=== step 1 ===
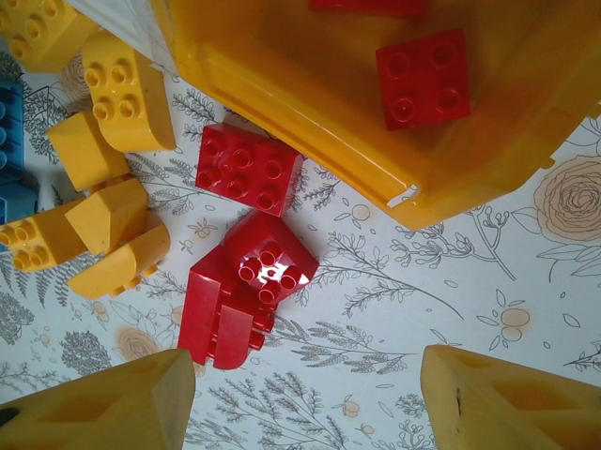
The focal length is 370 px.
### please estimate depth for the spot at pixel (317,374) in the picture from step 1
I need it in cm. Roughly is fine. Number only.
23

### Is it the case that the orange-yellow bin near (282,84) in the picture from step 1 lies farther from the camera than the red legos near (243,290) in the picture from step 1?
no

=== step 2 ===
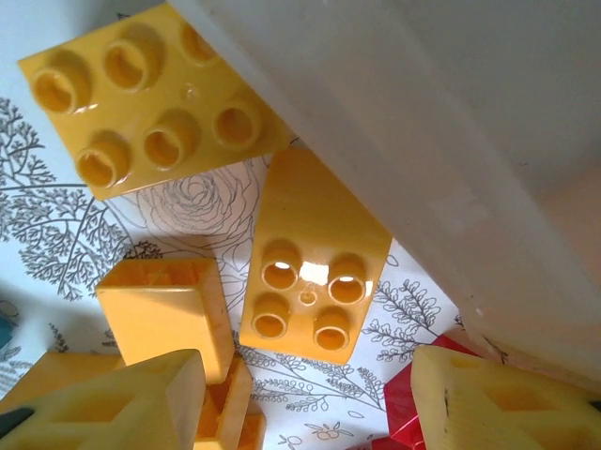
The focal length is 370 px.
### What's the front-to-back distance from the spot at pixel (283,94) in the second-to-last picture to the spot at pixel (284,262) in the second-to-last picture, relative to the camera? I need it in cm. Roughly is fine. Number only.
6

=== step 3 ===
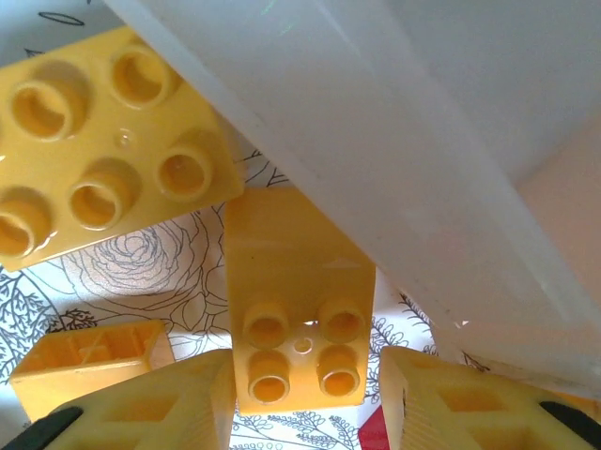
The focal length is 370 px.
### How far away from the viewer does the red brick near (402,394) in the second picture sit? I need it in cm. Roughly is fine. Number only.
12

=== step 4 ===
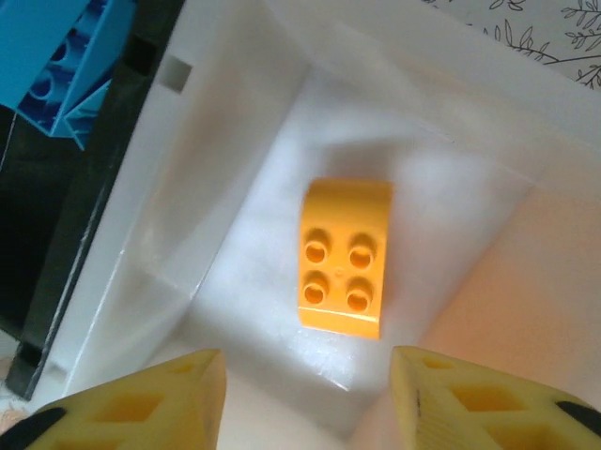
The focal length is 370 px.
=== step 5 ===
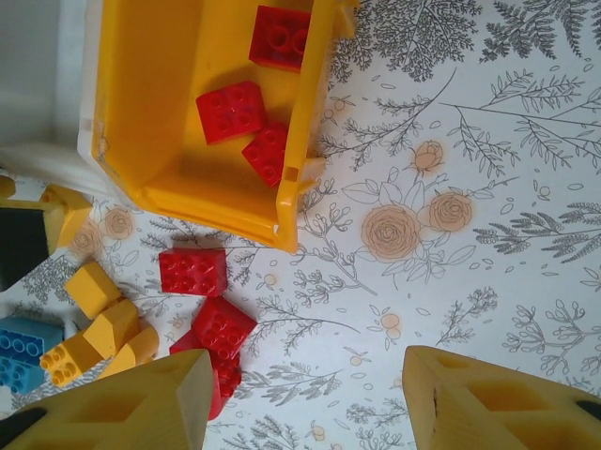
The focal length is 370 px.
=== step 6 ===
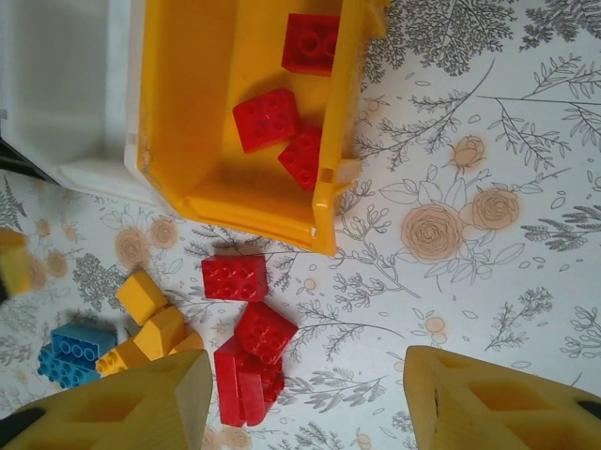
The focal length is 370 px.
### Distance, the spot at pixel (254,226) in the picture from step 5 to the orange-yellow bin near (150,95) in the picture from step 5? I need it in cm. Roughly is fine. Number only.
11

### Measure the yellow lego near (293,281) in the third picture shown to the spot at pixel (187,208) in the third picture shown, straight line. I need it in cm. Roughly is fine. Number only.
3

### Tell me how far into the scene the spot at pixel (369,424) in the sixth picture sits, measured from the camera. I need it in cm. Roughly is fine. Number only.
29

